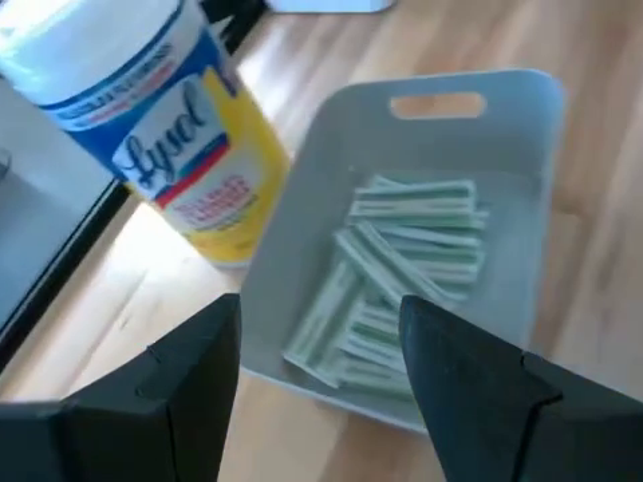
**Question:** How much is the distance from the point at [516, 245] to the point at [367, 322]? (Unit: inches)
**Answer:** Around 4.0 inches.

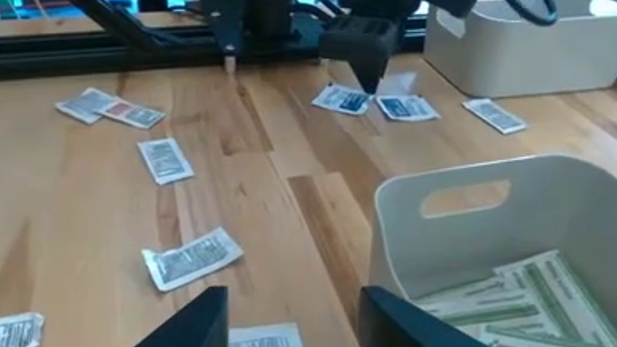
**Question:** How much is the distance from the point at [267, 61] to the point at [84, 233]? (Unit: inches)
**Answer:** Around 12.3 inches.

